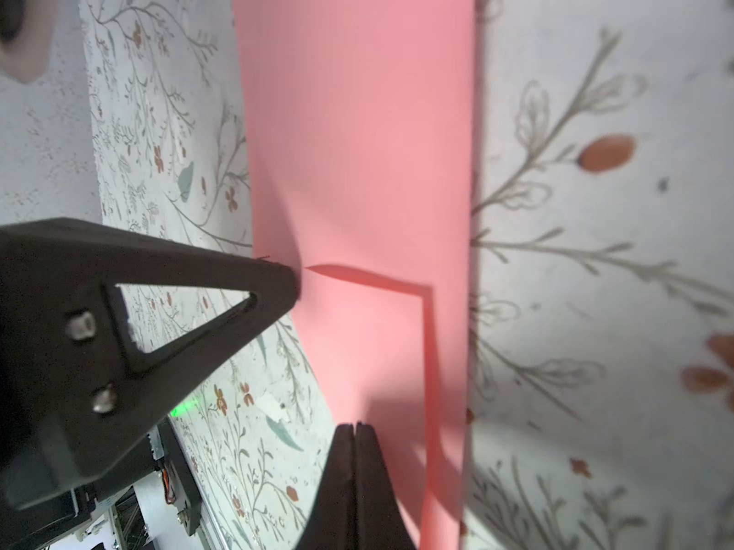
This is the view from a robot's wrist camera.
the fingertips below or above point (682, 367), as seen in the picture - below
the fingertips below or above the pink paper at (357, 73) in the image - below
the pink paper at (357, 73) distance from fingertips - 10.0 cm
